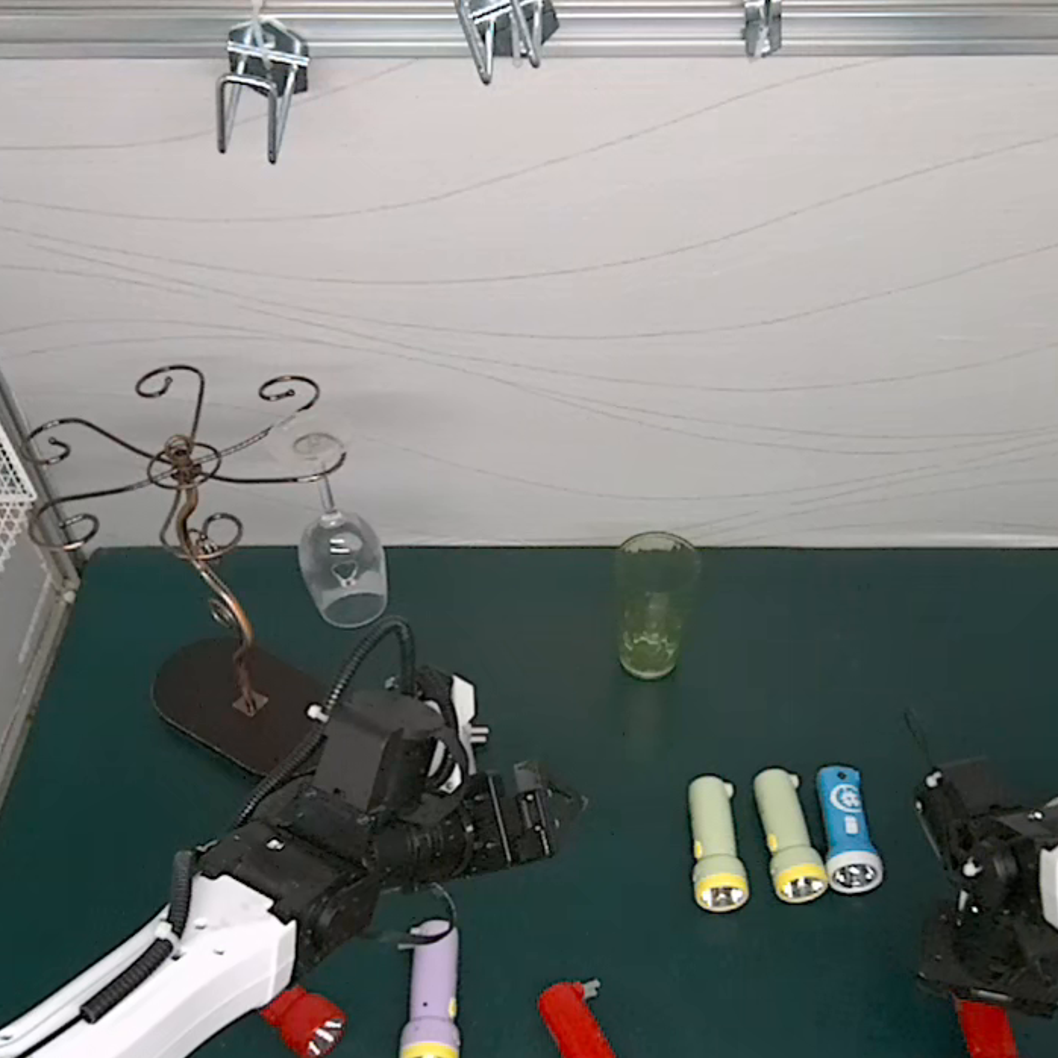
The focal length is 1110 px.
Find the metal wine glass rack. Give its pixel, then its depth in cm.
(182, 467), 85.9 cm
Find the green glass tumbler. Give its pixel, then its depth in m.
(658, 582), 1.080 m
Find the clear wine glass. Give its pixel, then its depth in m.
(344, 555), 0.915 m
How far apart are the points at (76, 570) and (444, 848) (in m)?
0.745
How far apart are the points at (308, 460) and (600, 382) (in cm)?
38.6
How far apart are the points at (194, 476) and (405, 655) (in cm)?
27.0
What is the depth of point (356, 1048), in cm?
88.2
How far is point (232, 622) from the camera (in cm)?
98.1
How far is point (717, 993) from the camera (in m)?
0.939
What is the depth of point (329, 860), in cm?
61.4
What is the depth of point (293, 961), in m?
0.583
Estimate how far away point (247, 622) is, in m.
0.978
